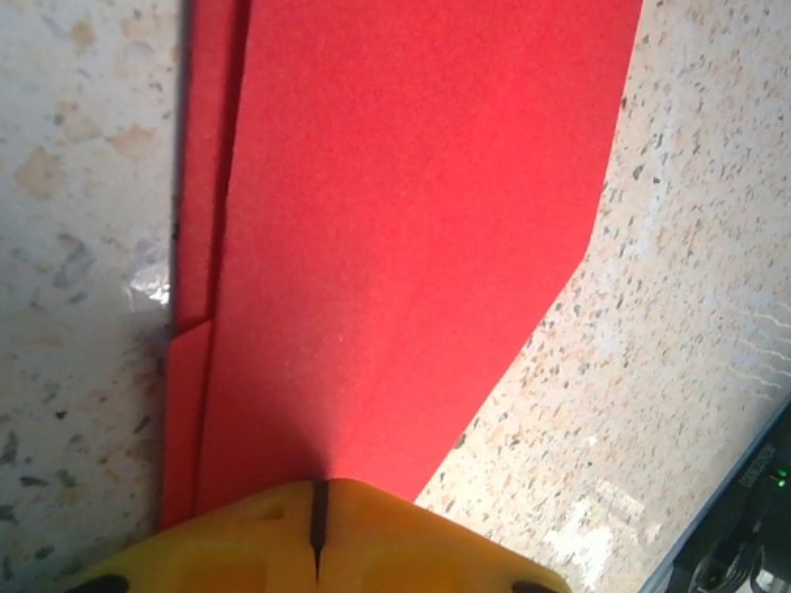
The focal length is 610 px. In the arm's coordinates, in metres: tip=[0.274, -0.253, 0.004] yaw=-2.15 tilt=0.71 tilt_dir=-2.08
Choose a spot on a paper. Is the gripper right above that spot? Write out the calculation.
Paper: pixel (419, 179)
Going straight down, the gripper lands at: (310, 504)
Gap right in the picture ≈ 0.019 m
Gap up in the picture ≈ 0.048 m
Picture right, in the arm's axes = (cos(yaw), sin(yaw)) = (cos(-2.15), sin(-2.15)) = (-0.547, -0.837)
Picture up, in the arm's axes = (-sin(yaw), cos(yaw)) = (0.837, -0.547)
Move = gap right · picture right + gap up · picture up = 0.019 · (-0.547, -0.837) + 0.048 · (0.837, -0.547) = (0.030, -0.042) m
Goal = tip + move = (0.274, -0.253) + (0.030, -0.042) = (0.304, -0.295) m
Length of the move = √(0.030² + (-0.042)²) = 0.052 m
Lined up (within 0.02 m)? 0.052 ≥ 0.02, so no
